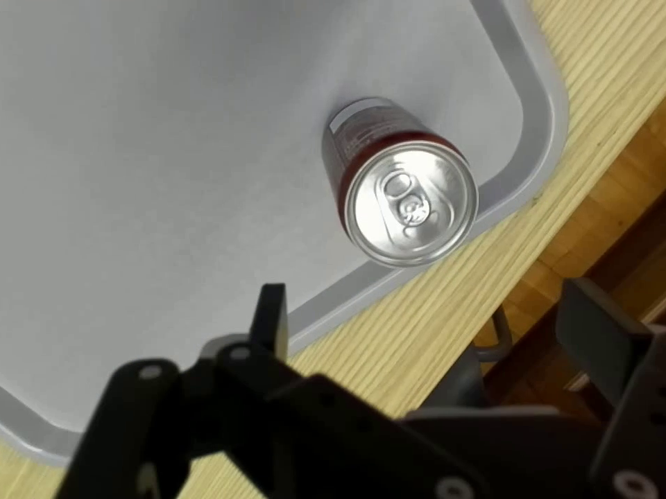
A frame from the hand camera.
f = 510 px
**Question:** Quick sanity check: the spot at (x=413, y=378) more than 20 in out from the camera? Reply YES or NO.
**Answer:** NO

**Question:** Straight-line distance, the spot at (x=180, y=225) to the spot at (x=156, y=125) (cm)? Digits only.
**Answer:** 6.0

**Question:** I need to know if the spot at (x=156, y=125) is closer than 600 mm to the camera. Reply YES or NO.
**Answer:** YES

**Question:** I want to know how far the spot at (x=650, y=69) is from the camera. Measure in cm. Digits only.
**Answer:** 29.5

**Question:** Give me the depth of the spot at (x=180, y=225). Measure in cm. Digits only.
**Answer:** 30.3

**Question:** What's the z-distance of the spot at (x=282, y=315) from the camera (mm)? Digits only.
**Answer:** 139

